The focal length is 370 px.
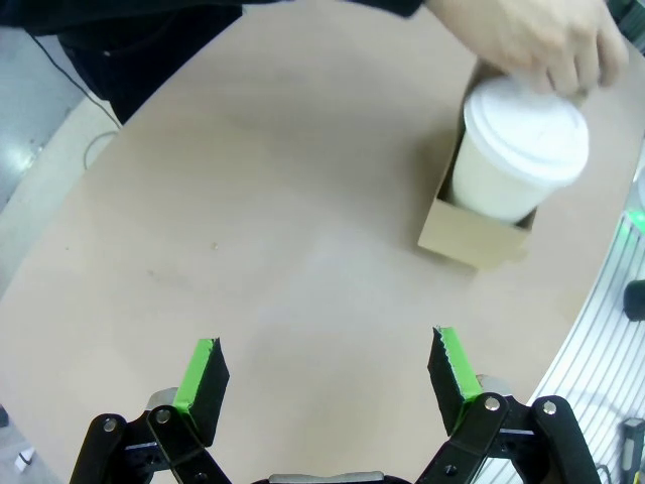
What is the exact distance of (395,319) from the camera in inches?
14.66

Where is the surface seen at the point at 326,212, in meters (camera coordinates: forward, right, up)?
(0.393, 0.004, 0.038)

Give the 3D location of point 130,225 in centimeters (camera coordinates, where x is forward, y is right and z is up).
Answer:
(38.8, -22.5, 2.6)

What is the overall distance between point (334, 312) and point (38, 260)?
38.8 cm

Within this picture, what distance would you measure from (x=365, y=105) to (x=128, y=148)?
30.2cm

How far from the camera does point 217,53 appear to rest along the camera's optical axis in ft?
1.422

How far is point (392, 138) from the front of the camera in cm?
41.1

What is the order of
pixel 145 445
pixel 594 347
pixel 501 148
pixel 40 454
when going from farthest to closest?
pixel 594 347 → pixel 40 454 → pixel 501 148 → pixel 145 445

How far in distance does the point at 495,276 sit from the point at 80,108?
6.181ft

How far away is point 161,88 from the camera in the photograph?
42.4cm

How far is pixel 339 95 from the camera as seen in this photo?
422mm

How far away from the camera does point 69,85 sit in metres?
1.462

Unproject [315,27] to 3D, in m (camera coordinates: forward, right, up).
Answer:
(0.444, -0.009, 0.305)

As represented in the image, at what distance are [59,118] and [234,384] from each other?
1.812 m

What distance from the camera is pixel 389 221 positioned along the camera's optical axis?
39.2cm

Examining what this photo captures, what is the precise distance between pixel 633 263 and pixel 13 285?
42.25 inches

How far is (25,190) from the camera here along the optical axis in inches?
53.02

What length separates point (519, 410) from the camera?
9.0cm

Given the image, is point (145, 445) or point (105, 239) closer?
point (145, 445)

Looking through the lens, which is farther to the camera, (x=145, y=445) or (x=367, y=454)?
(x=367, y=454)

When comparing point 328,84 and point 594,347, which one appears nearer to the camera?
point 328,84

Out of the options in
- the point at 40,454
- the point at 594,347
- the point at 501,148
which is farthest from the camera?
the point at 594,347

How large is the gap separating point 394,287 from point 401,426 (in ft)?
0.492
